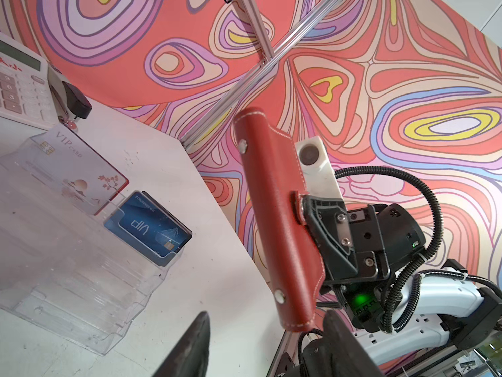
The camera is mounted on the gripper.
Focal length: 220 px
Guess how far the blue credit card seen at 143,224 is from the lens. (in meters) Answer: Its depth is about 0.286 m.
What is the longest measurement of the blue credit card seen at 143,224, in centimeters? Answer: Best guess, 8.7 cm.
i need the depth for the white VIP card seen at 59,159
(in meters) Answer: I'd say 0.246 m.
